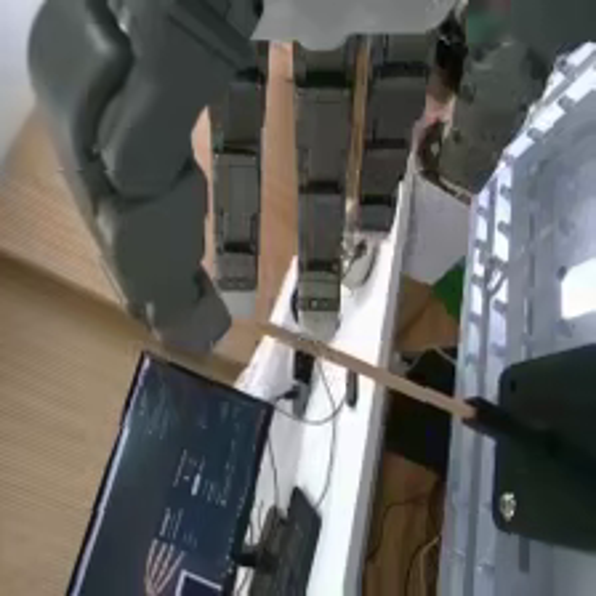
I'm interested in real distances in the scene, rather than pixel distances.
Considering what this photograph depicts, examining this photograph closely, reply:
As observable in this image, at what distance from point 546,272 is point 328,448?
51.1 cm

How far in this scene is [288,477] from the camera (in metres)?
0.869

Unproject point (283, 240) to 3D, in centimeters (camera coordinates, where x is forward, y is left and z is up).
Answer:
(280.8, 14.2, 32.3)

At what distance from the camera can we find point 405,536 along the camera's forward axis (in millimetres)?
1539

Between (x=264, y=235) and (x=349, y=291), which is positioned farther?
(x=264, y=235)

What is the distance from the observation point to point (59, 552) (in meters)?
2.140

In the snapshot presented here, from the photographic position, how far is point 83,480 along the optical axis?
2.263 meters

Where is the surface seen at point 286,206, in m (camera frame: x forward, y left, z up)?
(2.933, 0.127, 0.547)

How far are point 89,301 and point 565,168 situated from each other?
282.4 centimetres

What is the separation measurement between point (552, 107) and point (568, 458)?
190mm

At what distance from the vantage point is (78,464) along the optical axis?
228.0 cm

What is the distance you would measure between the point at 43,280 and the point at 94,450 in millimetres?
948

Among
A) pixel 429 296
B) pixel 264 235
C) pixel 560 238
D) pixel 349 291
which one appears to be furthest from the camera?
pixel 264 235

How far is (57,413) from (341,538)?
2444 millimetres

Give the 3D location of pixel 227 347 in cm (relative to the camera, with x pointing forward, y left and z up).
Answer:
(244.2, 49.8, -25.5)

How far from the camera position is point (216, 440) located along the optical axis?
834 millimetres

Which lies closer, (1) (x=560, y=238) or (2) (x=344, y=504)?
(1) (x=560, y=238)

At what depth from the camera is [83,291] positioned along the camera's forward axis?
91.53 inches

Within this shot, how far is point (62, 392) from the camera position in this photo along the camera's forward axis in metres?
2.358

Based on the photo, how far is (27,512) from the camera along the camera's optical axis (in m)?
2.155

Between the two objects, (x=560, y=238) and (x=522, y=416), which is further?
(x=560, y=238)

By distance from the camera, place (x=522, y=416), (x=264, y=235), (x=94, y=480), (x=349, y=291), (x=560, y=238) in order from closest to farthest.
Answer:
(x=522, y=416) < (x=560, y=238) < (x=349, y=291) < (x=94, y=480) < (x=264, y=235)

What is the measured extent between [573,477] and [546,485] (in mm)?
14
